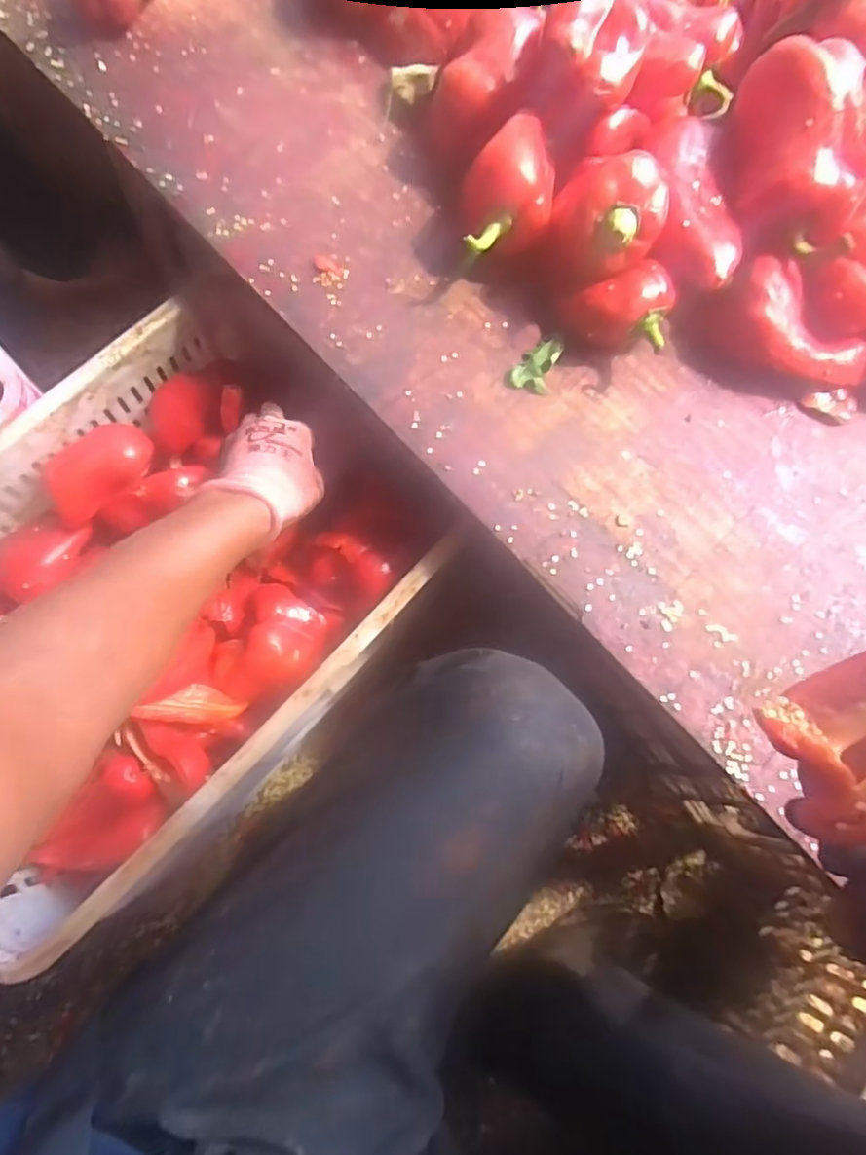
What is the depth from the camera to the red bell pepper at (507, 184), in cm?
47.3
